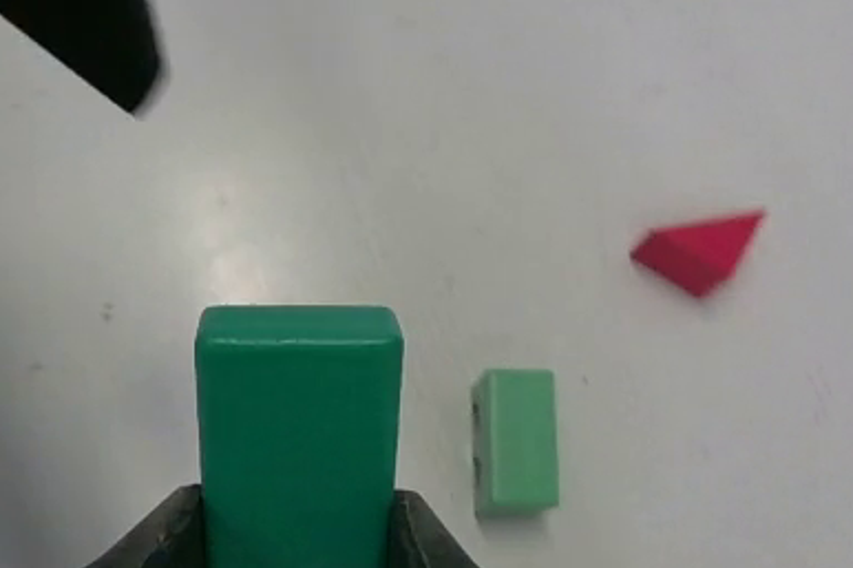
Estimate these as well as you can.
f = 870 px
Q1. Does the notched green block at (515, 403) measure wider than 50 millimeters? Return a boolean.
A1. False

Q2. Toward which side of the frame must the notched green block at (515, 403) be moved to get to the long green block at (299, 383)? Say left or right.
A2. left

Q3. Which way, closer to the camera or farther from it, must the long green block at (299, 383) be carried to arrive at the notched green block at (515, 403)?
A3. farther

